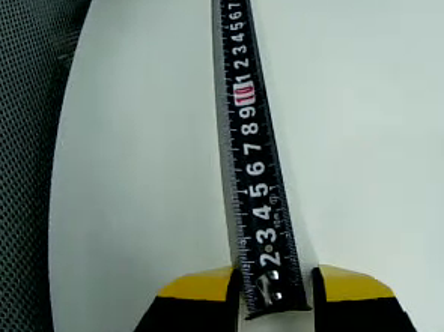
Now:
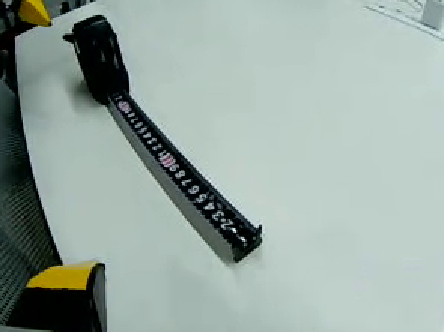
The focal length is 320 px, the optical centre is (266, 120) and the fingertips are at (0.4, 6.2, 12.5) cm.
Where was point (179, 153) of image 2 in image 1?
[263, 89]
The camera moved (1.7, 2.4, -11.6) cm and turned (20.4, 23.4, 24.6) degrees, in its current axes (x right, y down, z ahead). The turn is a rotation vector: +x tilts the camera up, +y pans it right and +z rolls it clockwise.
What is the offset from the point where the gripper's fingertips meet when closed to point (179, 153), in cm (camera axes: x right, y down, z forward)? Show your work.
In image 1: (263, 89)
Lens distortion: small
With the camera's turn undone = (263, 89) rotated by (-20.4, -23.4, -24.6) degrees = (136, 241)
Shift in y = 241 - 153 = 88 px
Pixels from centre = 241 - 120 = 121 px
Depth = (focal length * move down - pixels from centre * move ahead) / shift = (320 * 2.4 - 121 * (-11.6)) / 88 = (768 - (-1403.6)) / 88 = 2171.6 / 88 = 24.7 cm
Right of the camera ≈ -6.9 cm
Down from the camera ≈ 2.7 cm
From the fingertips = (right, down, depth) - fingertips = (-6.9, 2.7, 24.7) - (0.4, 6.2, 12.5) = (-7.3, -3.5, 12.2) cm
Between the fingers? no
